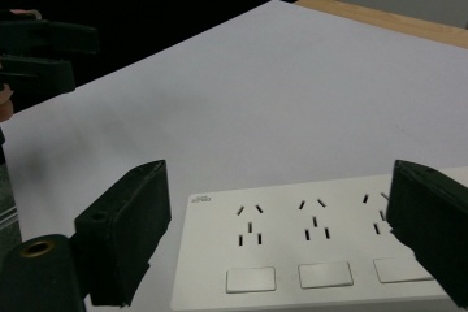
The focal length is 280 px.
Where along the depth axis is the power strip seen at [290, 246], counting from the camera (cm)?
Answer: 17.9 centimeters.
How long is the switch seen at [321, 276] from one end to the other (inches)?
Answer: 1.1 inches.
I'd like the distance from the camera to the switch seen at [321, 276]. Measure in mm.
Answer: 163 millimeters.
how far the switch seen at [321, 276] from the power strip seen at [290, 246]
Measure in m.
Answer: 0.026 meters.
